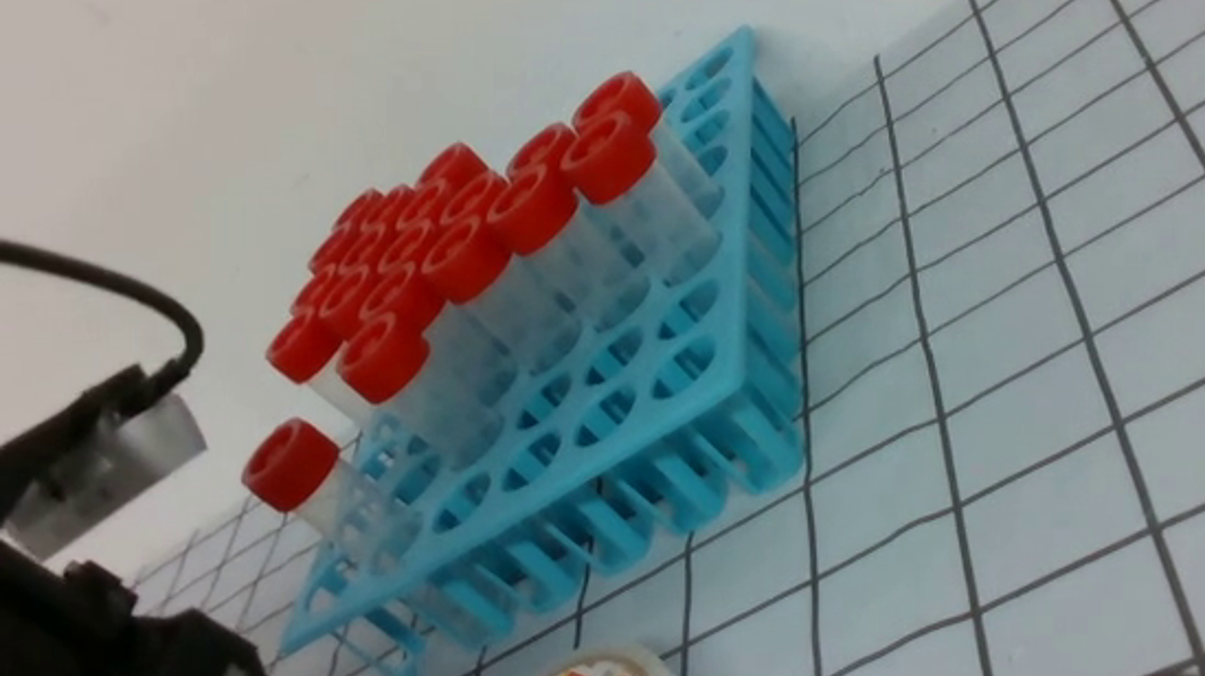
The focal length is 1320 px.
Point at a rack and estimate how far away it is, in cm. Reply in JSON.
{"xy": [657, 411], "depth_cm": 37.5}
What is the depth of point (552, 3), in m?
0.546
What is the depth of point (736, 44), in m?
0.537
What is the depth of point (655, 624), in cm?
39.2
